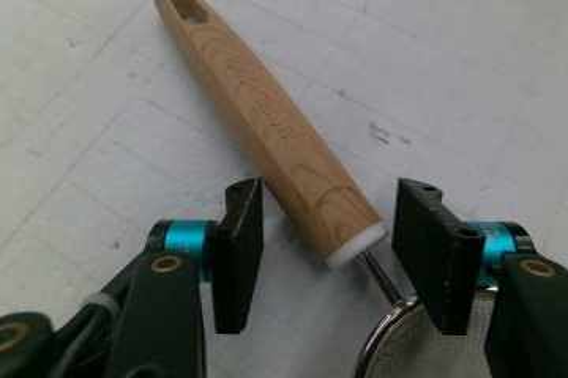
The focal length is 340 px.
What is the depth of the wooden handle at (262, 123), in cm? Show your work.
Physical size ~ 1.9 cm
Edge pixels: (240, 140), (291, 103)
Size in pixels = sqrt((291 - 240)**2 + (140 - 103)**2) = 63 px
Distance = focal length * physical size / size in pixels = 340 * 1.9 / 63 = 10.3 cm
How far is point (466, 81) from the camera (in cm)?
12.9
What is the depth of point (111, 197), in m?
0.114
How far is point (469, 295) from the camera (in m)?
0.069
